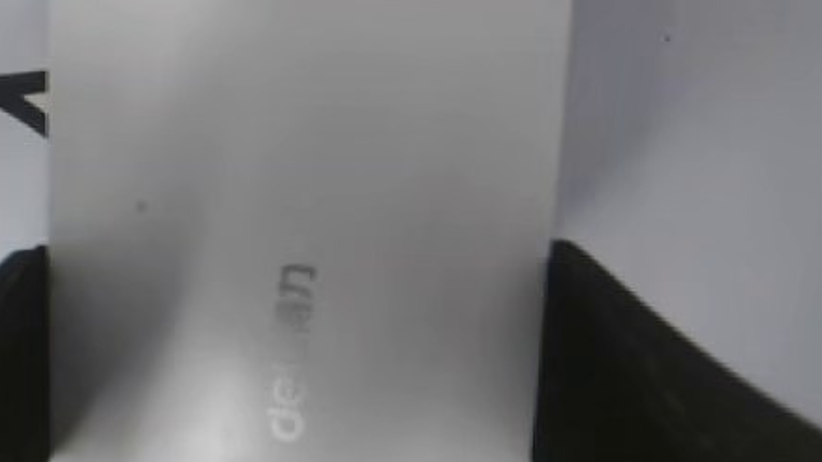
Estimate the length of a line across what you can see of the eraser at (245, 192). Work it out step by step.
True span ≈ 5.8 cm
Opposite edges: (52, 189), (554, 197)
Apparent span = √((554 − 52)² + (197 − 189)²) = 502 px
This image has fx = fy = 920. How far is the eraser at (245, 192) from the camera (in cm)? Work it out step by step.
Distance = focal length × true span ÷ apparent span = 920 × 5.8 ÷ 502 = 10.6 cm
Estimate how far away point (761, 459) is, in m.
0.073
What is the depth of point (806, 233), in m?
0.150
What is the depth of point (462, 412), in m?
0.108
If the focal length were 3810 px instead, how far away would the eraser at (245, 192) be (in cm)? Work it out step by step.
Distance = focal length × true span ÷ apparent span = 3810 × 5.8 ÷ 502 = 44.0 cm
